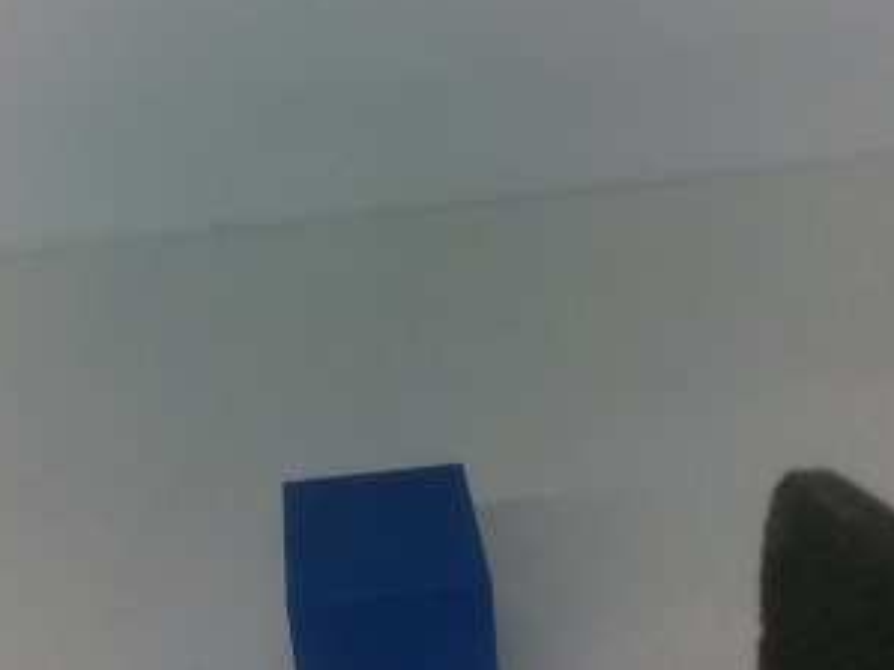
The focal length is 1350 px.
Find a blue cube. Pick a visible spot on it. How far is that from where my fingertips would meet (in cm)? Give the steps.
Where the fingertips would meet: pixel (362, 568), depth ~ 11.9 cm
Blue cube: pixel (387, 575), depth ~ 32.3 cm
Forward = object depth - fingertip depth = 32.3 - 11.9 = 20.4 cm
Right of the fingertips ~ 1.2 cm
Down from the fingertips ~ 5.1 cm
Straight-line distance = sqrt(forward**2 + right**2 + down**2) = sqrt(20.4**2 + 1.2**2 + 5.1**2) = 21.1 cm
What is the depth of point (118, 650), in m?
0.393
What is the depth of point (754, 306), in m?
0.529
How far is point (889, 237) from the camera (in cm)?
56.8
